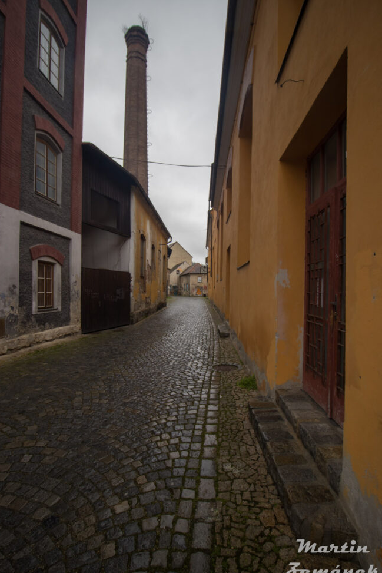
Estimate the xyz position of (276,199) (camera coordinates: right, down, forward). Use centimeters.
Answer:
(98, -100, 328)

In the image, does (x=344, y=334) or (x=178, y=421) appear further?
(x=178, y=421)

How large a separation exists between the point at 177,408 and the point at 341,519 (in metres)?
2.16

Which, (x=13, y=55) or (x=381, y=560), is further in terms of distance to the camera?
(x=13, y=55)

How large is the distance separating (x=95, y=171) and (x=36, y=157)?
274 centimetres

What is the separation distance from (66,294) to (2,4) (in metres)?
6.73

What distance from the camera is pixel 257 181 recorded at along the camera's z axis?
14.8 ft

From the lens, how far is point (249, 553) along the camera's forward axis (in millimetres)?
1540

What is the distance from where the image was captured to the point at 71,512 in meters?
1.81

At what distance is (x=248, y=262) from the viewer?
17.2ft

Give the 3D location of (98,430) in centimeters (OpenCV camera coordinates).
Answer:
(-96, 149, 288)

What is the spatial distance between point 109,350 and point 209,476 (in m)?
4.95

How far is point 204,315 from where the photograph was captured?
14706 mm

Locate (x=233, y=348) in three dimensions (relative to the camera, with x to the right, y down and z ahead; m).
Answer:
(1.05, 1.54, 6.92)

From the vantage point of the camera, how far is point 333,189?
255 centimetres

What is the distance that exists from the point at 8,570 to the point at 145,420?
1.76m

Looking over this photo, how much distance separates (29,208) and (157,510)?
286 inches

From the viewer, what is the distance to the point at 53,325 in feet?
25.7

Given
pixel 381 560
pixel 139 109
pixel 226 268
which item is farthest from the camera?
pixel 139 109

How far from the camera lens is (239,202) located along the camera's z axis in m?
6.63

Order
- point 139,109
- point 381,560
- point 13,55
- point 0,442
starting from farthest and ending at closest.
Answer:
point 139,109, point 13,55, point 0,442, point 381,560

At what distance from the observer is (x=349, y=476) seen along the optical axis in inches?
62.5

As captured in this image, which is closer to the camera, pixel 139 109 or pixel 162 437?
pixel 162 437
